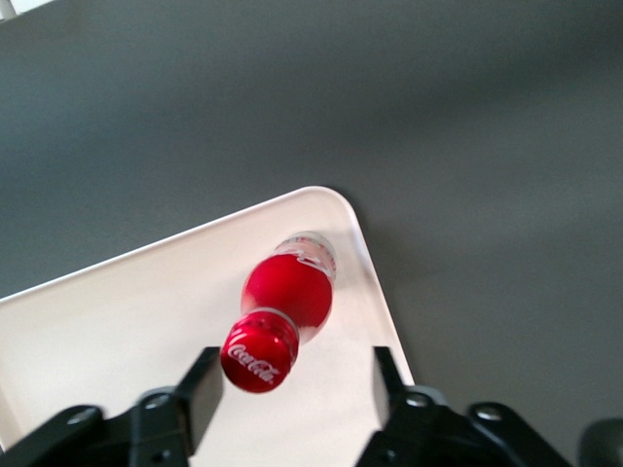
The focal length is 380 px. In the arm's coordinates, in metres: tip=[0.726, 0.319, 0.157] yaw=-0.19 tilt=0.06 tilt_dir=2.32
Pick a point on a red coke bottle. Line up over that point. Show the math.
Red coke bottle: pixel (290, 289)
Where the gripper would land: (292, 362)
Offset right in the image ~ -0.004 m
Offset up in the image ~ 0.025 m
Image right, in the arm's axes = (cos(yaw), sin(yaw)) = (cos(-0.19), sin(-0.19)) = (0.982, -0.189)
Image up, in the arm's axes = (-sin(yaw), cos(yaw)) = (0.189, 0.982)
Move = offset right * image right + offset up * image up = -0.004 * (0.982, -0.189) + 0.025 * (0.189, 0.982) = (0.001, 0.025) m
Goal = tip + move = (0.726, 0.319) + (0.001, 0.025) = (0.727, 0.344) m
Length of the move = sqrt(0.001**2 + 0.025**2) = 0.025 m
Lined up to begin with (within 0.02 m)? 0.025 >= 0.02, so no
